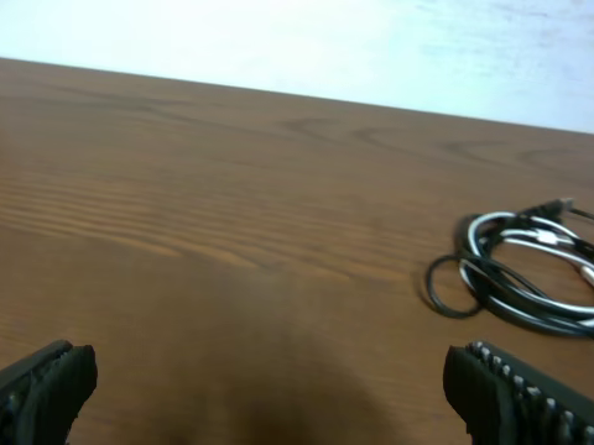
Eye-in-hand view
What depth does the camera see pixel (555, 92) at?
roughly 0.560 m
How far is it from pixel (56, 157) over to pixel (555, 92)?
roughly 0.623 m
Depth reading at pixel (56, 157)?
roughly 0.386 m
For this image, determine the depth of pixel (527, 220).
roughly 0.369 m
Estimate how far from the lens pixel (488, 310) is.
roughly 0.303 m
